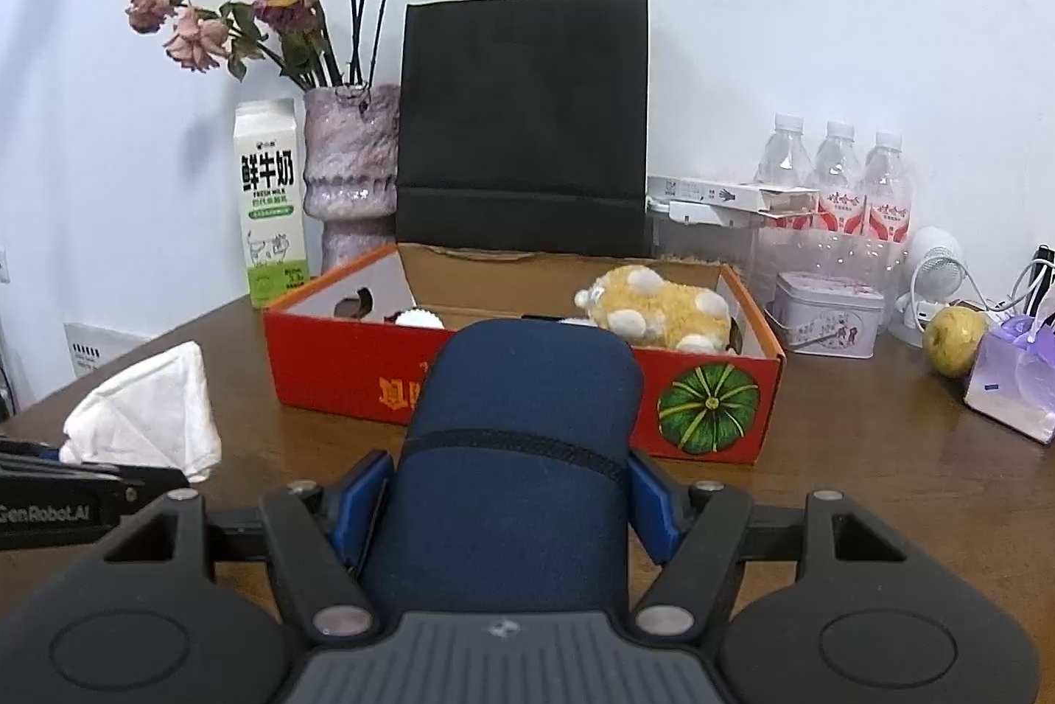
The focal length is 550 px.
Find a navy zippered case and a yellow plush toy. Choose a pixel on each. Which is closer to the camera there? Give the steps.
Navy zippered case: pixel (524, 463), depth ≈ 12.0 cm
Yellow plush toy: pixel (660, 308), depth ≈ 34.5 cm
Compare the depths: 12.0 < 34.5
Answer: navy zippered case
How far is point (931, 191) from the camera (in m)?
0.487
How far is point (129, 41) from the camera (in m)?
0.705
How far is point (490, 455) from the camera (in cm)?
12.2
